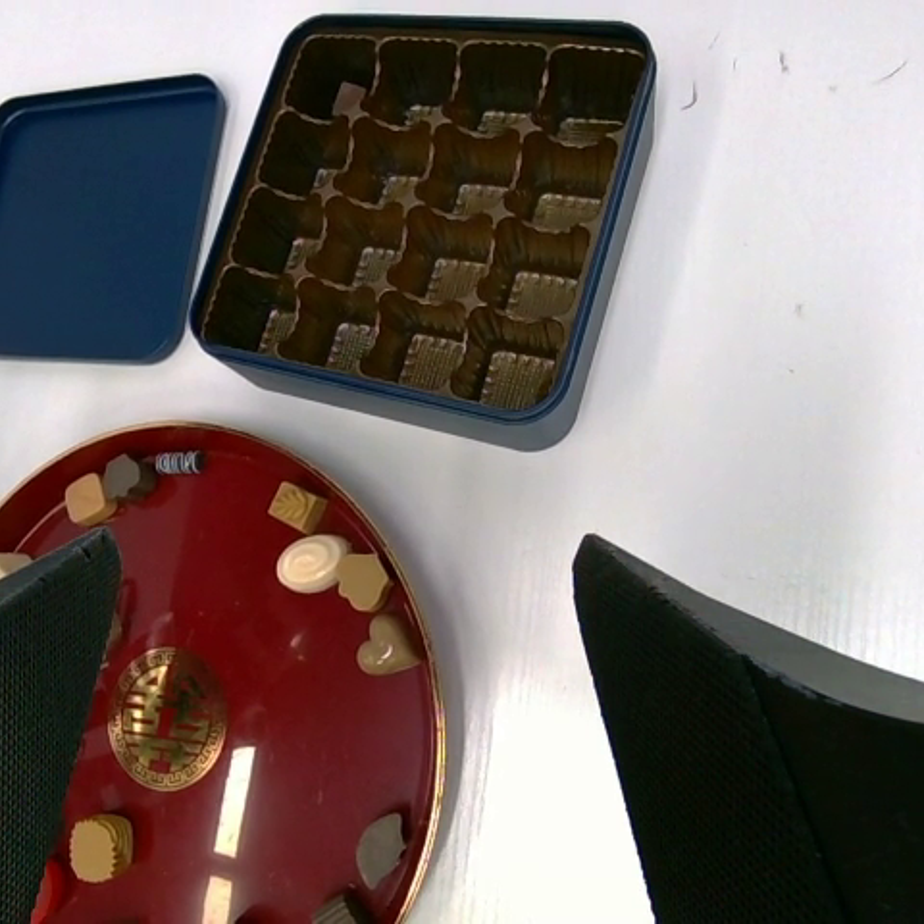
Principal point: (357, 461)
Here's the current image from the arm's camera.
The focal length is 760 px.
With x right, y up, z backward as the camera axes, give the position of the lid relative to the gripper's fingertips in cm. Answer: (-17.5, 17.3, -33.5)
